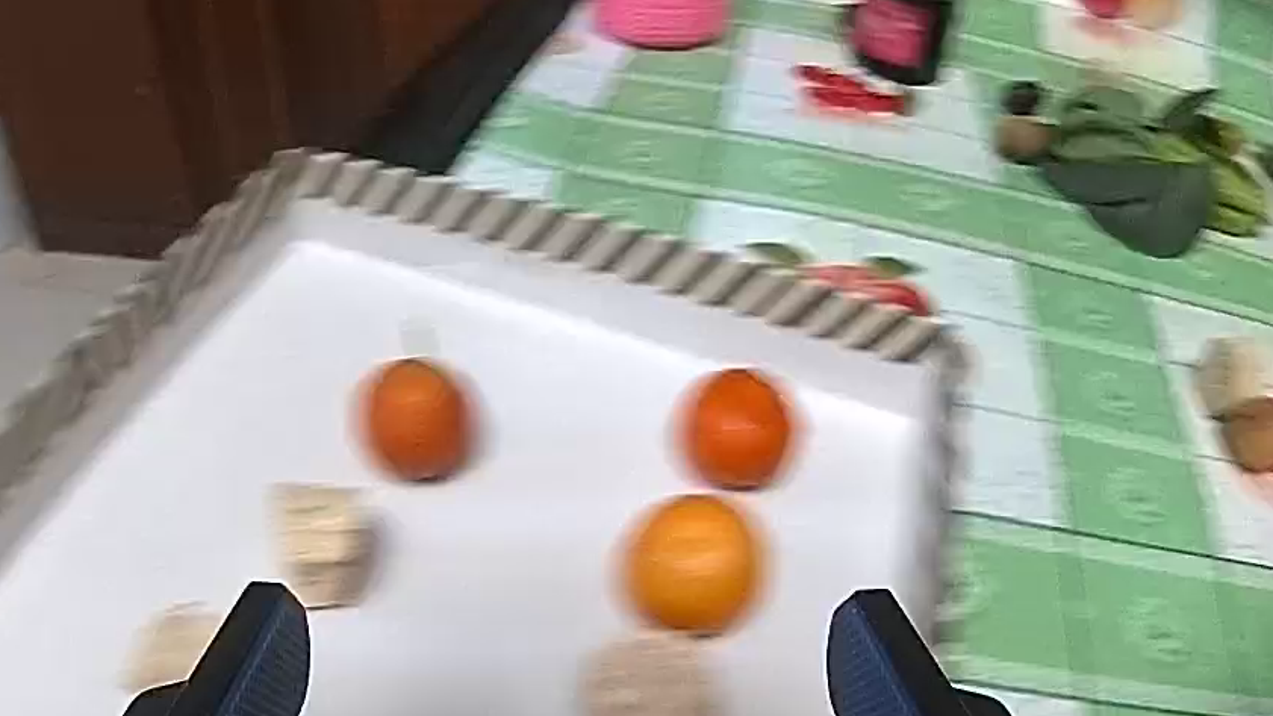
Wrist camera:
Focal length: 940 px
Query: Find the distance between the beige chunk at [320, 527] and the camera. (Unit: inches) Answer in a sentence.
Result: The distance between the lens and the beige chunk at [320, 527] is 7.9 inches.
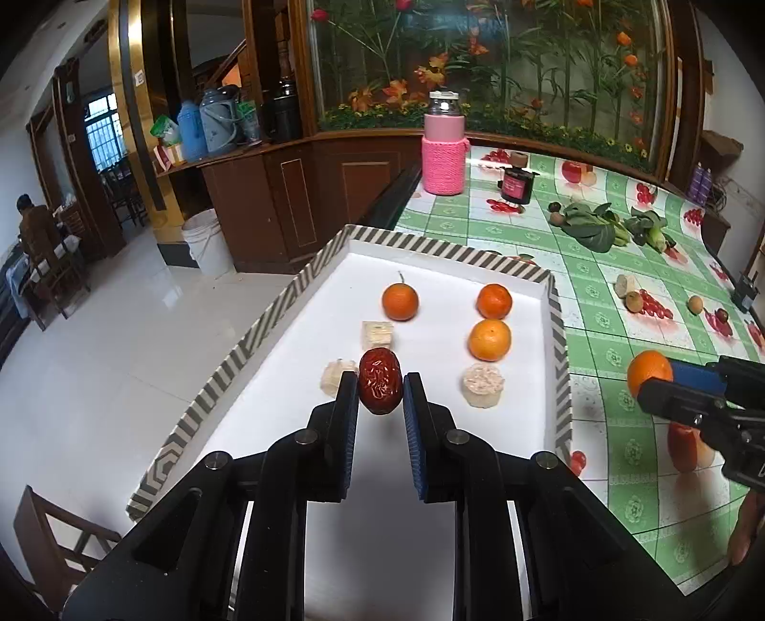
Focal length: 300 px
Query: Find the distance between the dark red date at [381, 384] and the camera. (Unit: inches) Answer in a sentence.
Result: The distance between the lens and the dark red date at [381, 384] is 4.5 inches.
